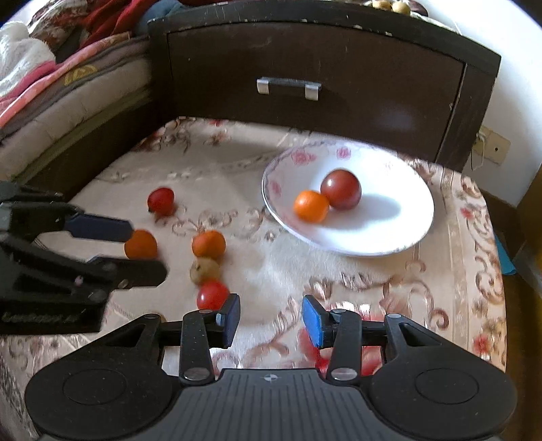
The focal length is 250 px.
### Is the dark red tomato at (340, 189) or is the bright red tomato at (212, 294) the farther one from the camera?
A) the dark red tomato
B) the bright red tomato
A) the dark red tomato

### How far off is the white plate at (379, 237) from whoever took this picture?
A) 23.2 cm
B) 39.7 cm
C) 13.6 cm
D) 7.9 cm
A) 23.2 cm

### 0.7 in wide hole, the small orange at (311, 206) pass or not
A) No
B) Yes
A) No

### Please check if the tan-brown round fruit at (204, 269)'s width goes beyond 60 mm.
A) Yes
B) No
B) No

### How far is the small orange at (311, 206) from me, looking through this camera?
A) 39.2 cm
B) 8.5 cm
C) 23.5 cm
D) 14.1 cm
C) 23.5 cm

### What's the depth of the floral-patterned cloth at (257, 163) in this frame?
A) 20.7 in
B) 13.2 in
B) 13.2 in

